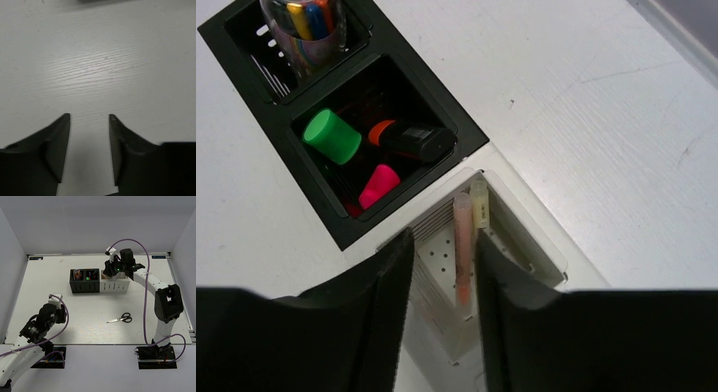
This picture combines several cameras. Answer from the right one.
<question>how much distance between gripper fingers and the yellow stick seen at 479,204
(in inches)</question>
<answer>approximately 2.0 inches</answer>
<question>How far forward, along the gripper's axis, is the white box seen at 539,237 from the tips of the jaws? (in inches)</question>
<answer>approximately 0.5 inches</answer>
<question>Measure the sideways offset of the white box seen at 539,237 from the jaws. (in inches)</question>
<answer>right: 2.0 inches</answer>
